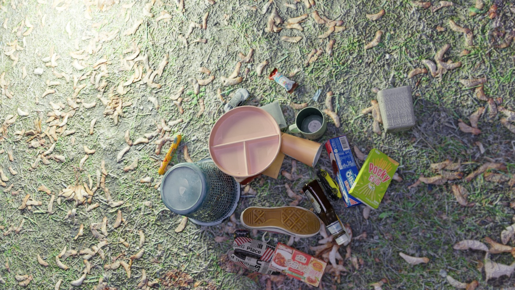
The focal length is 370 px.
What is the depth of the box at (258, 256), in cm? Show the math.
Opposite edges: (229, 258), (280, 273)
Real size ≈ 16.2 cm
Size in pixels = √((280 - 229)² + (273 - 258)²) = 53 px
Depth = focal length · real size / size in pixels = 370 · 16.2 / 53 = 113.1 cm
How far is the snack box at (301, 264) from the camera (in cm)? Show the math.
Opposite edges: (273, 254), (322, 275)
Real size ≈ 15.5 cm
Size in pixels = √((322 - 273)² + (275 - 254)²) = 53 px
Depth = focal length · real size / size in pixels = 370 · 15.5 / 53 = 108.2 cm
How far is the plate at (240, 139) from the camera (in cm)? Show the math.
Opposite edges: (242, 105), (242, 180)
Real size ≈ 22.9 cm
Size in pixels = 180 - 105 = 75 px
Depth = focal length · real size / size in pixels = 370 · 22.9 / 75 = 113.0 cm
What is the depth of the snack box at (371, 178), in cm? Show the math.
Opposite edges: (386, 155), (362, 202)
Real size ≈ 15.2 cm
Size in pixels = √((386 - 362)² + (202 - 155)²) = 53 px
Depth = focal length · real size / size in pixels = 370 · 15.2 / 53 = 106.1 cm
